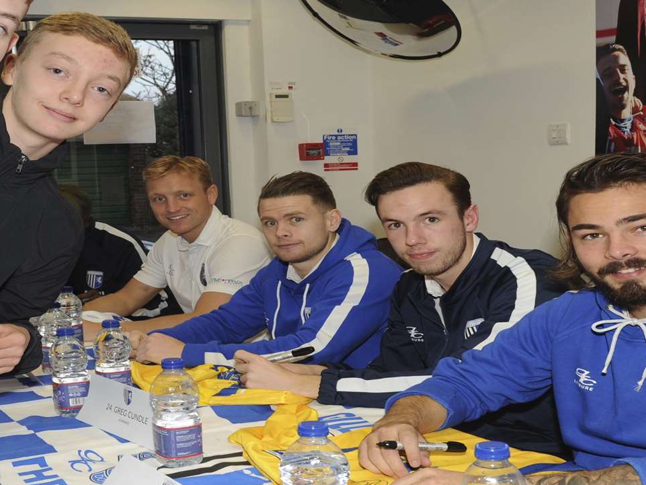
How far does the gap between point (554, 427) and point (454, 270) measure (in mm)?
491

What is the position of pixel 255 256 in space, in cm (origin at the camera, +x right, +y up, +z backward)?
(-28, -6, -387)

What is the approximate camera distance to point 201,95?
575 centimetres

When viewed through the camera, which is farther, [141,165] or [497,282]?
[141,165]

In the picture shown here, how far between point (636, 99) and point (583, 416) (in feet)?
9.93

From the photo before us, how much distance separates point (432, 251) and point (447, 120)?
10.3ft

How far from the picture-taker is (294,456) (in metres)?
1.38

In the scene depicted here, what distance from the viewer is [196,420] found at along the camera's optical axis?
5.38 ft

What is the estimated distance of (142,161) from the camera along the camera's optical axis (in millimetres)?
5626

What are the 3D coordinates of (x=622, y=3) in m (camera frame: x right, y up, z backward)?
(1.37, 1.10, -4.51)

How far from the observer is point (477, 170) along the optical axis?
5350mm

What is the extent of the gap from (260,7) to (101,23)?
3.70m

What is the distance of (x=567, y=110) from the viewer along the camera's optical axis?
190 inches

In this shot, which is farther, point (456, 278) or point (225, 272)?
point (225, 272)

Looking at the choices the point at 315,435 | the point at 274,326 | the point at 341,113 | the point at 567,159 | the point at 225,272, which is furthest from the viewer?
the point at 341,113

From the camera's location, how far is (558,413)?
1.89m

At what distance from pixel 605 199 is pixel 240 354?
0.90 metres

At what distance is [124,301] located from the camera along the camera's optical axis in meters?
4.13

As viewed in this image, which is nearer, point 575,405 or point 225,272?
point 575,405

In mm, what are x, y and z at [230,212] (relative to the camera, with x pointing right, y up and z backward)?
(-569, 186, -5696)

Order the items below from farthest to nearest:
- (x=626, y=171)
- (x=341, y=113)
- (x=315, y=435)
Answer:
1. (x=341, y=113)
2. (x=626, y=171)
3. (x=315, y=435)

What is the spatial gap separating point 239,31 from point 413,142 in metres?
1.26

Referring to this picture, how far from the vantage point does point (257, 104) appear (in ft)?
18.6
